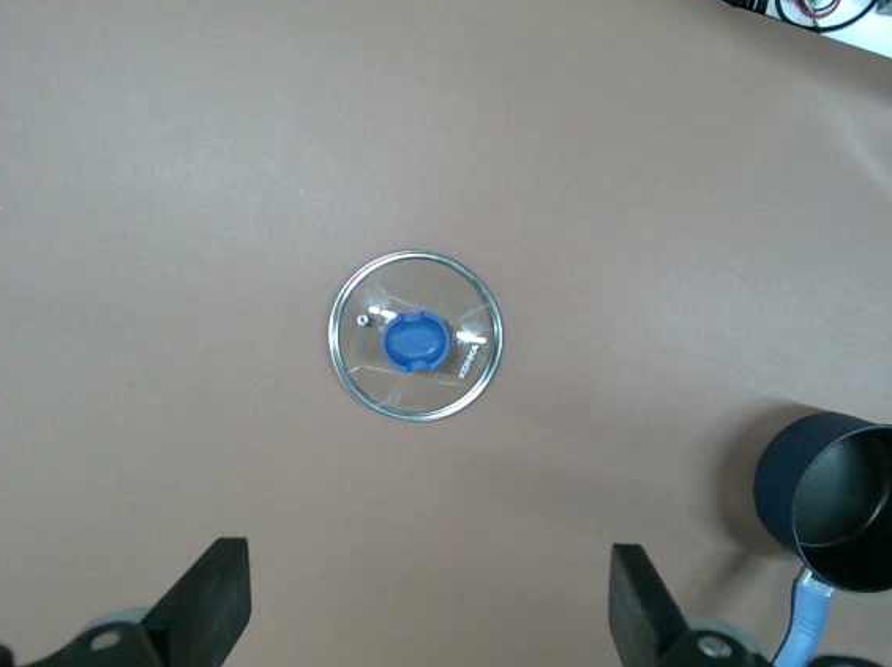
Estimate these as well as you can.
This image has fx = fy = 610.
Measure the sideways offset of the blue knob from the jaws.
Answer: Looks like 3.8 cm to the left.
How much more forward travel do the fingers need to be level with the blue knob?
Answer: Estimated 40.5 cm.
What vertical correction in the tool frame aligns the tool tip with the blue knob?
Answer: Around 3.4 cm up, I think.
